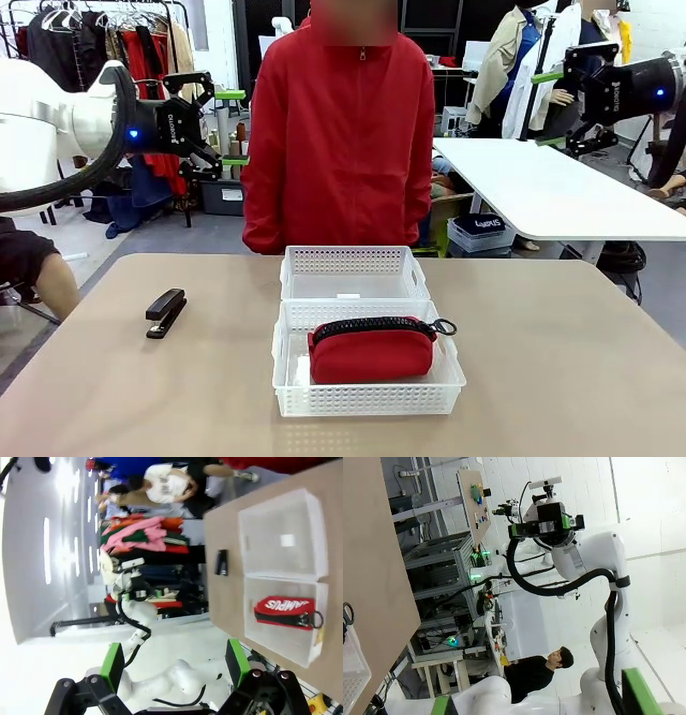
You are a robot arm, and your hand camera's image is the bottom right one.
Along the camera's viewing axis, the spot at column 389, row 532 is 2.9 feet out.
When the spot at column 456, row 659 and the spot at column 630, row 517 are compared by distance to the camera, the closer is the spot at column 456, row 659.
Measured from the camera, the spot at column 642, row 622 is 14.9 feet away.
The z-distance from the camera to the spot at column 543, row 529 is 2.0 feet.
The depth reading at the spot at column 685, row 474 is 12.1 feet.
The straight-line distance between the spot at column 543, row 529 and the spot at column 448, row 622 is 7.4 feet.
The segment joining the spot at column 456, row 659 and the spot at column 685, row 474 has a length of 12.4 feet.
